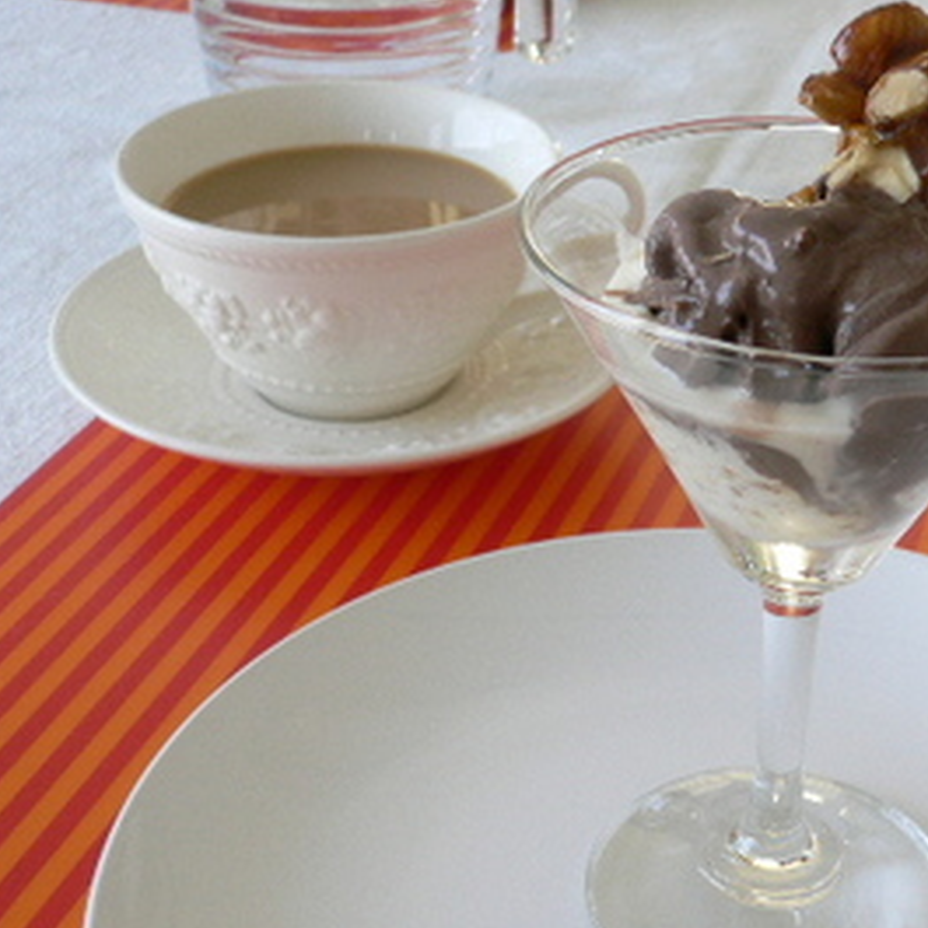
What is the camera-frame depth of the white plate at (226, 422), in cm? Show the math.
Edge pixels: (48, 348), (608, 392)
True span across the view ≈ 15.6 cm
Span in pixels = sqrt((608 - 48)^2 + (392 - 348)^2) = 562 px
Focal length ≈ 1770 px
Depth = focal length * true span / span in pixels = 1770 * 15.6 / 562 = 49.1 cm
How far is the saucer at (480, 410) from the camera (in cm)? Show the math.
Edge pixels: (48, 347), (612, 386)
True span across the view ≈ 15.7 cm
Span in pixels = sqrt((612 - 48)^2 + (386 - 347)^2) = 565 px
Depth = focal length * true span / span in pixels = 1770 * 15.7 / 565 = 49.2 cm
